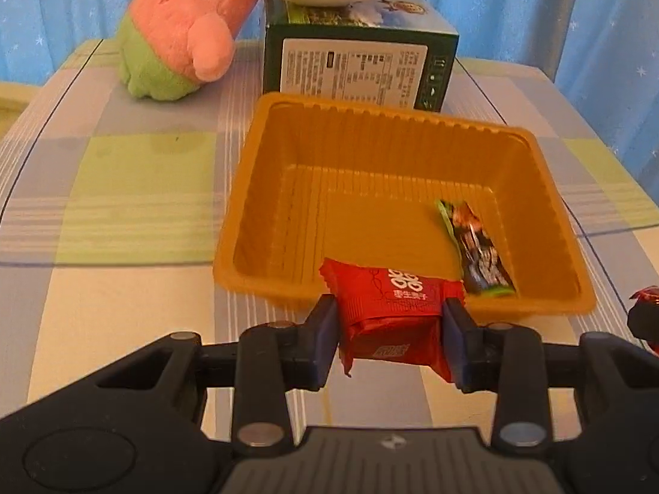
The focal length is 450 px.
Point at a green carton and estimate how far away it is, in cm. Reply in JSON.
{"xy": [389, 49], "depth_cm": 44.6}
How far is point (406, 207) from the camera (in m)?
0.42
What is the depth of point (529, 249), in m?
0.39
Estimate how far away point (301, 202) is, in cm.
40.2
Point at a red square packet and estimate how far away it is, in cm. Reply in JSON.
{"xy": [389, 309], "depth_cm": 14.2}
